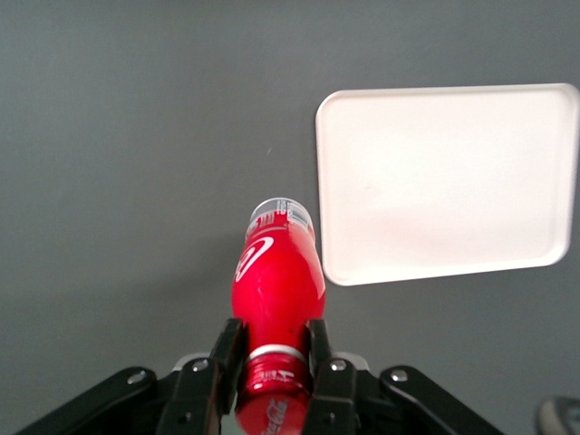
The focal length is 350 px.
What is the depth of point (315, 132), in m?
0.472
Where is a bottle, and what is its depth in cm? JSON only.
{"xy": [278, 294], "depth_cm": 16.8}
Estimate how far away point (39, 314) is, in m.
0.471
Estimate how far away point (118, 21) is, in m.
0.421
